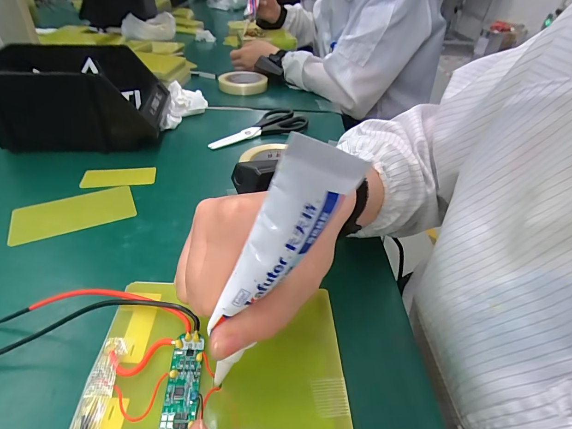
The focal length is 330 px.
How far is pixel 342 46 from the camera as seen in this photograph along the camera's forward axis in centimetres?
67.7

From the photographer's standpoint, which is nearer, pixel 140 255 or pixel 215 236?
pixel 215 236

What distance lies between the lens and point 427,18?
744 millimetres

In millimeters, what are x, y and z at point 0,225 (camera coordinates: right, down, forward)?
(-333, 13, 355)

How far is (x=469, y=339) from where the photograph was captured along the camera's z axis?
0.748 ft

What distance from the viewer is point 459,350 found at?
0.233 meters

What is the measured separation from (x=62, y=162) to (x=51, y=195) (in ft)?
0.243

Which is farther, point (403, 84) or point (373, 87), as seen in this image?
point (403, 84)

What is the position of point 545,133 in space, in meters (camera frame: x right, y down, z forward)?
(0.168, -0.053, 0.233)

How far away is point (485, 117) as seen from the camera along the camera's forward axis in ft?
0.904

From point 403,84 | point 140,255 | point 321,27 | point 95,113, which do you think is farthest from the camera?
point 321,27

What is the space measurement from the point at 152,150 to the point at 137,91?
10.6 centimetres

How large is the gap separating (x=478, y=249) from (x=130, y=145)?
1.514 ft

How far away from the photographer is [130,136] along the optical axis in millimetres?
475

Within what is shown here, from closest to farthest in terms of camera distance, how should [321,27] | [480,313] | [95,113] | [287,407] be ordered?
[287,407]
[480,313]
[95,113]
[321,27]

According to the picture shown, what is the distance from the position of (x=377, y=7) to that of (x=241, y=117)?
373mm

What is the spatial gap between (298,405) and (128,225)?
0.282 meters

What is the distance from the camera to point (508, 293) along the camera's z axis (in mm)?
219

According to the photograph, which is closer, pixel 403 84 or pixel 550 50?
pixel 550 50

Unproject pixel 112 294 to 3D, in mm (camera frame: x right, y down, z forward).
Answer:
(-121, 55, 219)

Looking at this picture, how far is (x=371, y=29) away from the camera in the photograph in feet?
2.263

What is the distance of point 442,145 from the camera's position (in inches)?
12.04

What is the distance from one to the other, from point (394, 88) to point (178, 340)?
78.5 cm
